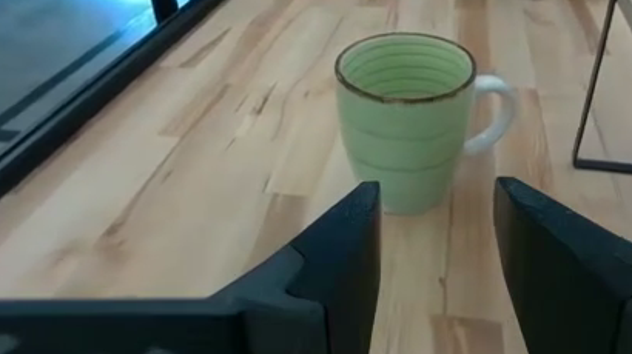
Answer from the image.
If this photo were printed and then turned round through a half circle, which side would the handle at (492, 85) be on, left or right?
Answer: left
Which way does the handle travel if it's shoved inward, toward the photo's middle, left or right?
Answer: left
